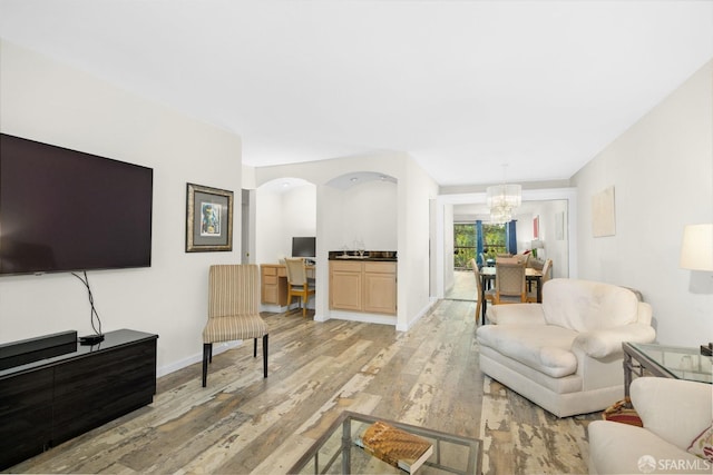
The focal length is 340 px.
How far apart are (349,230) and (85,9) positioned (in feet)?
14.6

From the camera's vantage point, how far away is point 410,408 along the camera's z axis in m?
2.42

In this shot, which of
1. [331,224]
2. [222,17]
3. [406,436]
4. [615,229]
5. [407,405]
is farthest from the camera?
[331,224]

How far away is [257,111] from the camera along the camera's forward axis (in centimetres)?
312

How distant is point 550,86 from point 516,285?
111 inches

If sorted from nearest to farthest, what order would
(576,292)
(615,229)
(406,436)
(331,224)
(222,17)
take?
(406,436) < (222,17) < (576,292) < (615,229) < (331,224)

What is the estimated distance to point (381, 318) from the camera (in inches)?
195

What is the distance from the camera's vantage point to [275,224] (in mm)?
6371

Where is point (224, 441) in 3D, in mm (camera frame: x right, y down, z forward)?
(-790, 1220, 2006)

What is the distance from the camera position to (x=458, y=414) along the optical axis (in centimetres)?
234

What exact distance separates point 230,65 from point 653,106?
3534 millimetres

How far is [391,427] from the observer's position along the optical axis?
5.01 feet

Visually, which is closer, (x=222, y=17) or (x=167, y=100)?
(x=222, y=17)

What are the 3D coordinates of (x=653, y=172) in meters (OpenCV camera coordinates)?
(2.62, -0.57, 2.96)

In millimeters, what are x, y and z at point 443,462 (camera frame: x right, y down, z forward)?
(387, 995, 1481)

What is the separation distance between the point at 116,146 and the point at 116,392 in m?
1.80

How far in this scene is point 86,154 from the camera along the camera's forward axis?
7.57ft

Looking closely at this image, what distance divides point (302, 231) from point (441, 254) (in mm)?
2888

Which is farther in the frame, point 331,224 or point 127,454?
point 331,224

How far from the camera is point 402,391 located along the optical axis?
271 centimetres

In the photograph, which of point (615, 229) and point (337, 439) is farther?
point (615, 229)

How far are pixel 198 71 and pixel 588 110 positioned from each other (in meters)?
3.32

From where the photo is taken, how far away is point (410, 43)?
203cm
